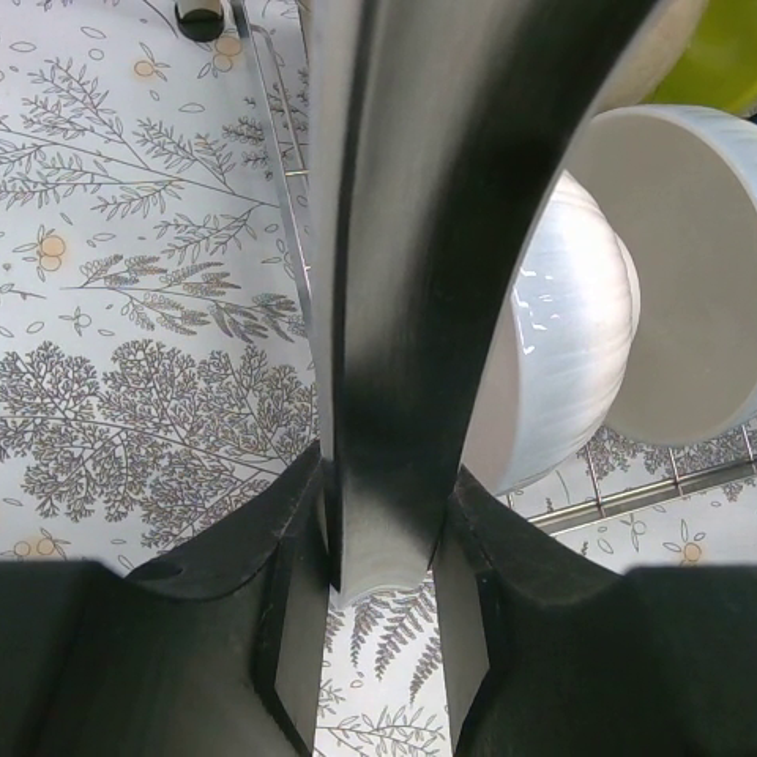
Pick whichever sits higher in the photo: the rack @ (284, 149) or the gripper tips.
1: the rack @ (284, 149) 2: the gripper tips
1
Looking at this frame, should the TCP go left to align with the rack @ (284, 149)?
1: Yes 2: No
1
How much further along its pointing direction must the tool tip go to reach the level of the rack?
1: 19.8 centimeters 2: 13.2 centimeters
1
